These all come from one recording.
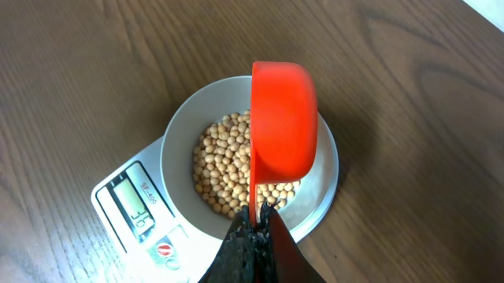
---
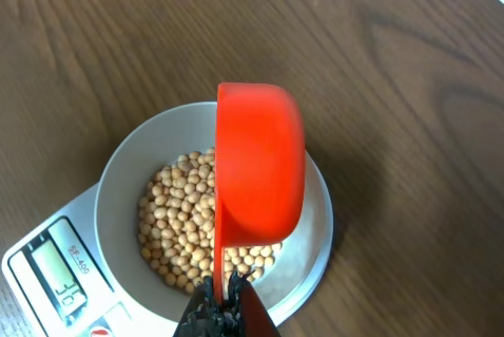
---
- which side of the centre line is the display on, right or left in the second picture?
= left
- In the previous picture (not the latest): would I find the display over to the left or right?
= left
